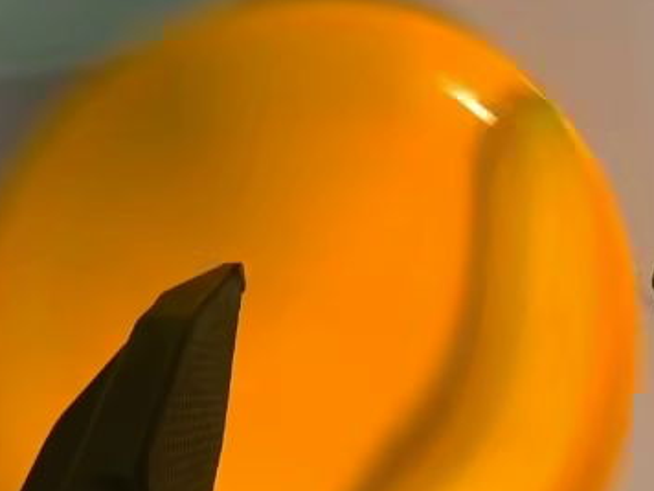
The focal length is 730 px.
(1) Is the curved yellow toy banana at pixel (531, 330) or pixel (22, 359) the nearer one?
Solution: Pixel (22, 359).
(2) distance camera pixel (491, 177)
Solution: 0.233 m.
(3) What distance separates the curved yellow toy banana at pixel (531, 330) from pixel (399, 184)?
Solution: 0.068 m.
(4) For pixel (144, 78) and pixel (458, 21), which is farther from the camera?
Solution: Pixel (458, 21).
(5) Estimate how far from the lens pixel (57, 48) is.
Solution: 0.182 m.
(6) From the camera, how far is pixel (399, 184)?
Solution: 0.224 m.
